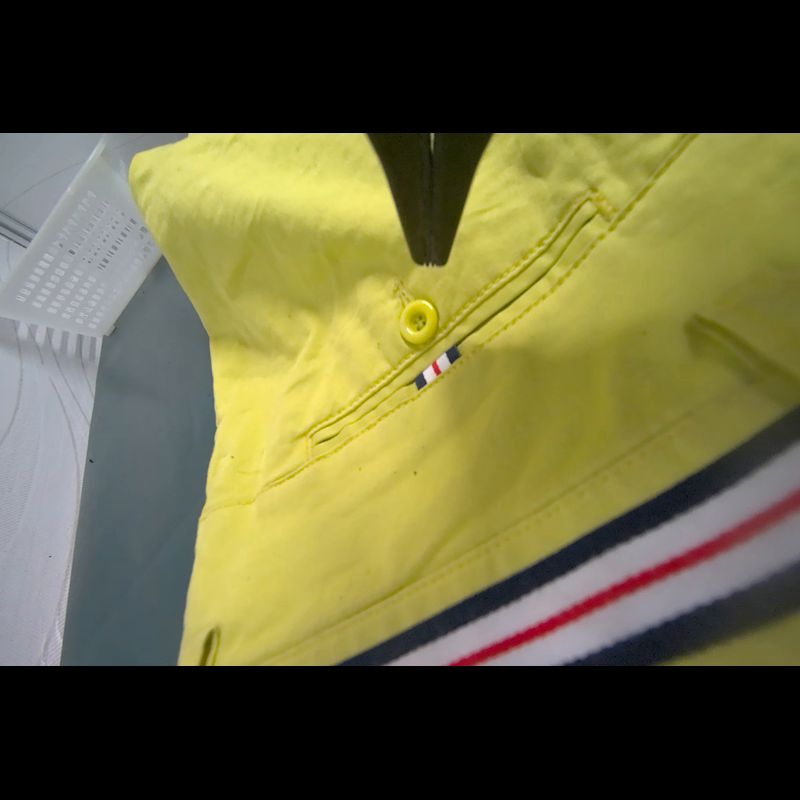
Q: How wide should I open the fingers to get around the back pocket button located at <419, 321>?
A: About 1.4 centimeters.
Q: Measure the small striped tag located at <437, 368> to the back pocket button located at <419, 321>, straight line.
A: About 1.9 centimeters.
